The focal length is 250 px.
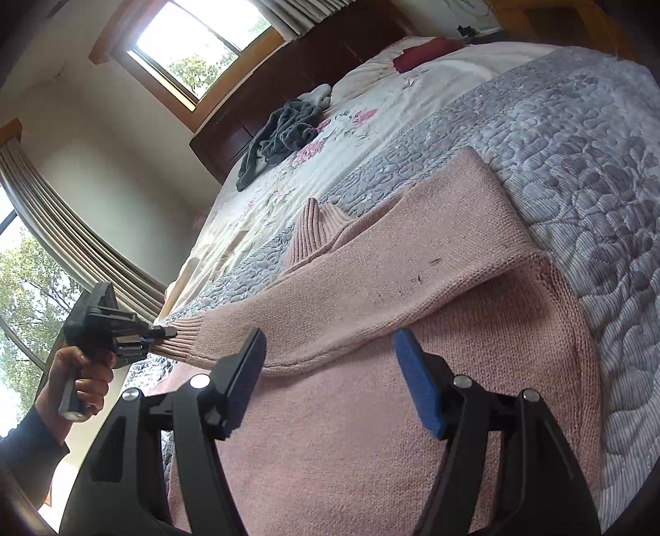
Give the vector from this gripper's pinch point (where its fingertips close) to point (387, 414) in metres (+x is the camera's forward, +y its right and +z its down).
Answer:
(-0.003, 0.032, 0.047)

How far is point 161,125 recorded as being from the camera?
1518 millimetres

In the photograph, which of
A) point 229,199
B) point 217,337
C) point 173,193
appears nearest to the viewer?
point 217,337

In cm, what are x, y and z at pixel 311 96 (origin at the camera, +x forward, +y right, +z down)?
(117.4, -10.8, -97.4)

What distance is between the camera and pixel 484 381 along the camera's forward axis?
3.89 inches

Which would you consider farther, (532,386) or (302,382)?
(302,382)

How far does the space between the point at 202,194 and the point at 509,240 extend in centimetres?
231.4

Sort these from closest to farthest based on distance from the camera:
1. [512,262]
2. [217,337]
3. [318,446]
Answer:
[512,262] < [318,446] < [217,337]

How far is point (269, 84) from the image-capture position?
1311 mm

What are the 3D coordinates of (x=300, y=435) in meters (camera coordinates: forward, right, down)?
(0.164, -0.024, 0.128)

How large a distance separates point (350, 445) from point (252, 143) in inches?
52.98

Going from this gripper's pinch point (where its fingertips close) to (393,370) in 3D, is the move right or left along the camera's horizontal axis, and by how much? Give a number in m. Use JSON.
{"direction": "right", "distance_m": 0.038}

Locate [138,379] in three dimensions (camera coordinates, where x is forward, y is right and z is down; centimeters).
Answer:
(59.9, -63.6, 36.2)

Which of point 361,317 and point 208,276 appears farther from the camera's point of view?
point 208,276

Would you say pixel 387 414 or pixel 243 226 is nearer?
pixel 387 414

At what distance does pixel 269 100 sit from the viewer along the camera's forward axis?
54.20 inches

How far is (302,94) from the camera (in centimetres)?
129.3

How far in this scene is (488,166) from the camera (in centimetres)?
19.3

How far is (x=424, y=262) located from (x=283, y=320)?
0.152 metres

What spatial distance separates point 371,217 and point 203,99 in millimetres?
1996

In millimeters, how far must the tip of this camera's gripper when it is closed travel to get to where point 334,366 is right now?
72

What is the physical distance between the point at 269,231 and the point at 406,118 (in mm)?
404

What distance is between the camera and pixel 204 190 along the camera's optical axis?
1932 mm

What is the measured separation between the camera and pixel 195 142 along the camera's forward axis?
1595 mm

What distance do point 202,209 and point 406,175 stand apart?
206.2 centimetres

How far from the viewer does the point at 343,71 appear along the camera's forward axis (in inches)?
47.29

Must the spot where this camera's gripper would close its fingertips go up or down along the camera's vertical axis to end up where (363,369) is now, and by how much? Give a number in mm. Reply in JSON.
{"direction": "down", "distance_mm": 33}
